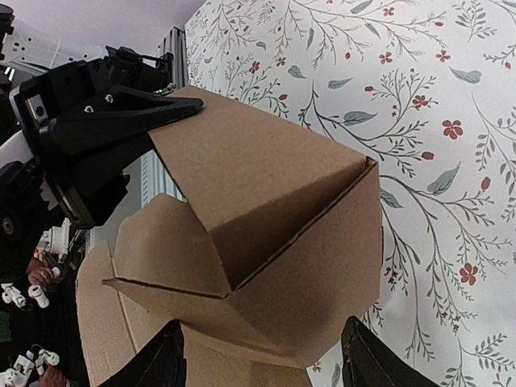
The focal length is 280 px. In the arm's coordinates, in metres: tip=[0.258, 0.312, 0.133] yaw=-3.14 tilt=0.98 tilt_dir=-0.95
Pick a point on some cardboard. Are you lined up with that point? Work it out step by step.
Cardboard: pixel (262, 264)
Where the gripper would land if lowered vertically: (372, 298)
Gap right in the image ≈ 0.024 m (measured in the arm's xy plane; from this camera angle, the point appears left of the landing spot)
Gap up in the image ≈ 0.026 m
Image right, in the arm's axes = (cos(yaw), sin(yaw)) = (cos(-3.14), sin(-3.14)) = (-1.000, -0.002)
Image up, in the arm's axes = (-sin(yaw), cos(yaw)) = (0.002, -1.000)
Move = gap right * image right + gap up * image up = 0.024 * (-1.000, -0.002) + 0.026 * (0.002, -1.000) = (-0.024, -0.026) m
New position = tip + move = (0.258, 0.312) + (-0.024, -0.026) = (0.234, 0.286) m
Length of the move = sqrt((-0.024)^2 + (-0.026)^2) = 0.035 m
Lined up (within 0.02 m)? 0.035 >= 0.02, so no
